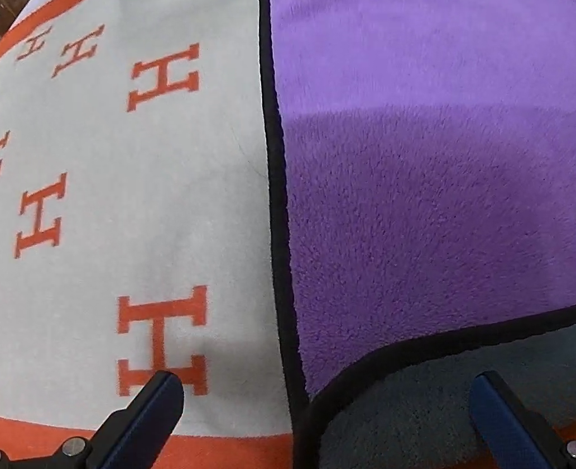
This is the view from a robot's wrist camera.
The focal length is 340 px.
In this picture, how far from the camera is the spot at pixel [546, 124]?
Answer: approximately 13.8 centimeters
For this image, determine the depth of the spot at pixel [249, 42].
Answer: approximately 18.2 centimeters
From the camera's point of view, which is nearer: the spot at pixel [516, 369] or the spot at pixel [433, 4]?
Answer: the spot at pixel [516, 369]
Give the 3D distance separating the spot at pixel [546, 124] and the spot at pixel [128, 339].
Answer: approximately 23.4 centimeters
